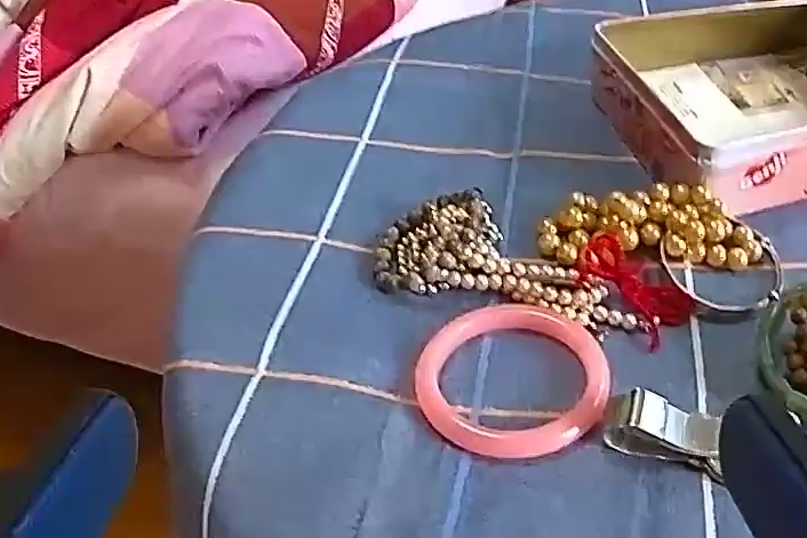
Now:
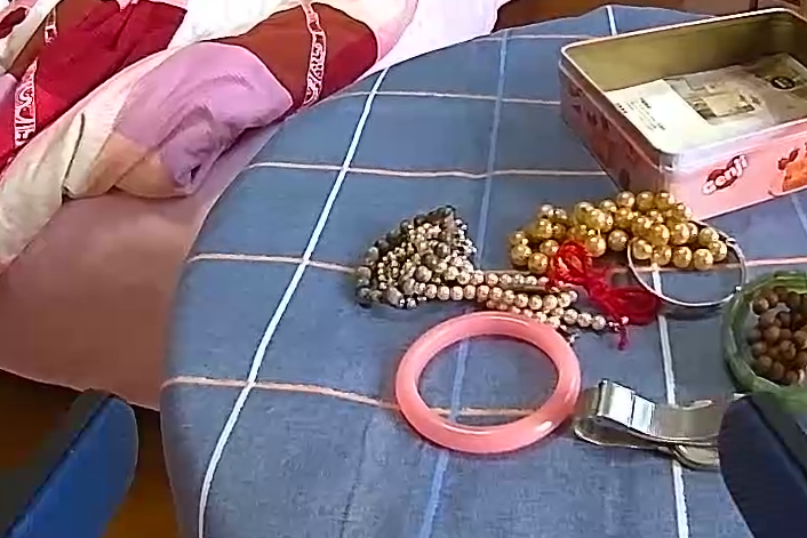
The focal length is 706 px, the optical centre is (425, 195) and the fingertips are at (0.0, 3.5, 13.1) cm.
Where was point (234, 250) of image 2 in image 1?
[245, 224]
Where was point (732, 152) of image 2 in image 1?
[771, 148]
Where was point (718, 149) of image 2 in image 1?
[757, 144]
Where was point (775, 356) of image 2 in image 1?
out of view
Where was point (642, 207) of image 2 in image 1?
[678, 200]
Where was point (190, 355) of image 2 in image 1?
[197, 337]
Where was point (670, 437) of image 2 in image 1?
[701, 450]
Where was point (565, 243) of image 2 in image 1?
[596, 235]
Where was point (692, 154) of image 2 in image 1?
[730, 148]
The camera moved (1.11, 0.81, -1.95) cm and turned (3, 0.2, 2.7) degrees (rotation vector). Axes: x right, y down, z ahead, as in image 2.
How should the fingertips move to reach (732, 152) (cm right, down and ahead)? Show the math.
Same point in image 1: (771, 148)
Lens distortion: too large to triangulate
Estimated depth ≈ 33.9 cm
Right of the camera ≈ 15.8 cm
Down from the camera ≈ -2.2 cm
Offset = (right, down, depth) − fingertips = (15.8, -2.2, 33.9) − (0.0, 3.5, 13.1) = (15.8, -5.7, 20.8) cm
If I closed now, would that point be between the fingertips? no
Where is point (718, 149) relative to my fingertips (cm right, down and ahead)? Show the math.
Same point in image 1: (757, 144)
Lens distortion: too large to triangulate
Estimated depth ≈ 33.6 cm
Right of the camera ≈ 14.8 cm
Down from the camera ≈ -2.4 cm
Offset = (right, down, depth) − fingertips = (14.8, -2.4, 33.6) − (0.0, 3.5, 13.1) = (14.8, -5.9, 20.5) cm
If I closed now, would that point be between the fingertips? no
